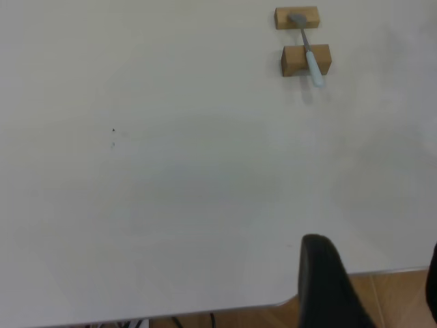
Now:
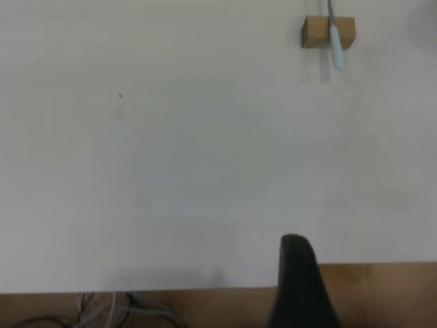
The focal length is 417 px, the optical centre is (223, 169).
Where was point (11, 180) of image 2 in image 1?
[9, 218]
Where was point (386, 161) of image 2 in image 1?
[378, 168]
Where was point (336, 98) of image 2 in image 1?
[321, 116]
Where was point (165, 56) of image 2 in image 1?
[156, 94]
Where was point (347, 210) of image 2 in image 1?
[348, 218]
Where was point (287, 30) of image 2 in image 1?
[267, 63]
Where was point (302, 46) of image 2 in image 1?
[283, 75]
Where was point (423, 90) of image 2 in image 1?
[403, 102]
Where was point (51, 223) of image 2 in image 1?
[48, 257]
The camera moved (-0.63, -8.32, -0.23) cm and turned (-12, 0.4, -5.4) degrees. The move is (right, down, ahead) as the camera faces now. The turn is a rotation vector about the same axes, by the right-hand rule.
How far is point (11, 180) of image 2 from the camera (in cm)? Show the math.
Match in image 1: (9, 218)
Lens distortion: small
Corrected for the turn = (9, 218) rotated by (12, -0.4, 5.4) degrees = (5, 110)
Parallax in y = 110 - 180 = -70 px
Pixels from centre = 110 - 169 = -59 px
Depth = (focal length × move down - pixels from centre × move ahead) / parallax = (417 × (-8.32) - (-59) × (-0.23)) / (-70) = (-3469.44 - 13.57) / (-70) = -3483.01 / (-70) = 49.8 cm
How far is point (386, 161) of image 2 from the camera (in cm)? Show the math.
Match in image 1: (378, 168)
Lens distortion: small
Corrected for the turn = (378, 168) rotated by (12, -0.4, 5.4) degrees = (381, 94)
Parallax in y = 94 - 161 = -67 px
Pixels from centre = 94 - 169 = -75 px
Depth = (focal length × move down - pixels from centre × move ahead) / parallax = (417 × (-8.32) - (-75) × (-0.23)) / (-67) = (-3469.44 - 17.25) / (-67) = -3486.69 / (-67) = 52.0 cm
